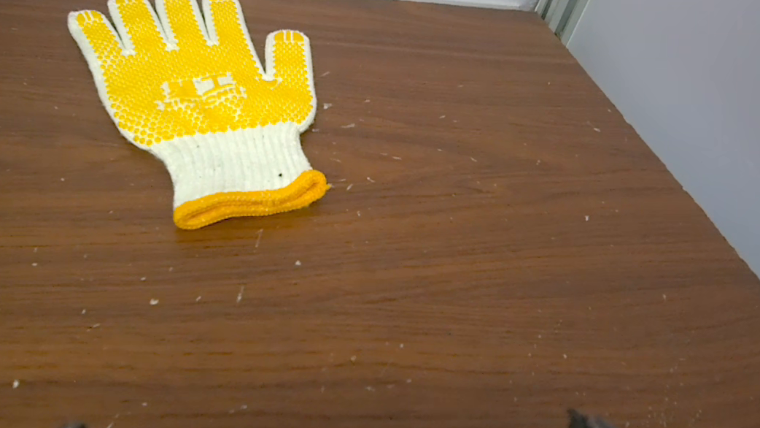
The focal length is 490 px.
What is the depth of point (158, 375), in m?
0.184
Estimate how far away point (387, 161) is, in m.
0.285
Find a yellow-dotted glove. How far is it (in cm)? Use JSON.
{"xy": [218, 115], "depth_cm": 28.0}
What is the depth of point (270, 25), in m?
0.380
